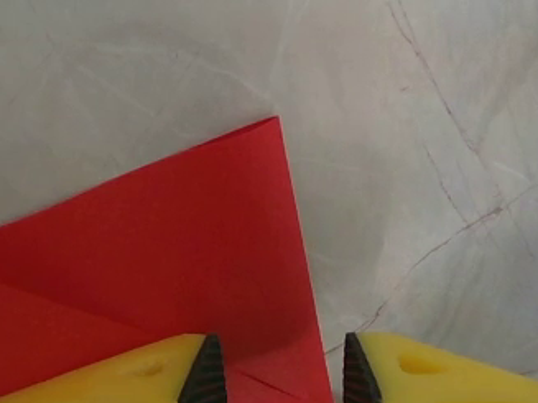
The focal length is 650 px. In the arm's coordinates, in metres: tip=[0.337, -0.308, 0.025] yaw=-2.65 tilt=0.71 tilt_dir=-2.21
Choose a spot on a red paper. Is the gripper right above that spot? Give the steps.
Red paper: at (181, 245)
Where the gripper would land: (257, 350)
Offset right in the image ≈ -0.012 m
Offset up in the image ≈ 0.019 m
Image right, in the arm's axes = (cos(yaw), sin(yaw)) = (cos(-2.65), sin(-2.65)) = (-0.882, -0.472)
Image up, in the arm's axes = (-sin(yaw), cos(yaw)) = (0.472, -0.882)
Move = offset right * image right + offset up * image up = -0.012 * (-0.882, -0.472) + 0.019 * (0.472, -0.882) = (0.020, -0.011) m
Goal = tip + move = (0.337, -0.308) + (0.020, -0.011) = (0.357, -0.319) m
Length of the move = sqrt(0.020^2 + (-0.011)^2) = 0.023 m
Lined up (within 0.02 m)? 0.023 >= 0.02, so no
